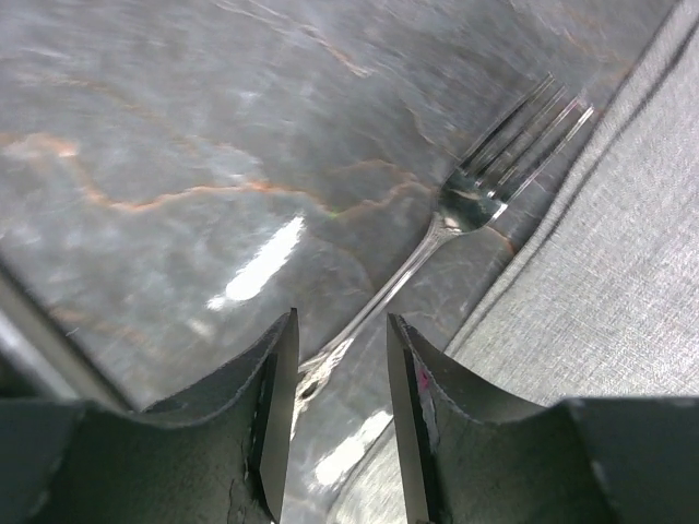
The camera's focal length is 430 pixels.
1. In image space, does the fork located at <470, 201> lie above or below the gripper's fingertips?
above
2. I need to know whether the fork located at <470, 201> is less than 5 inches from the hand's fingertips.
yes
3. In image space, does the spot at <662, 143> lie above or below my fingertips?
above
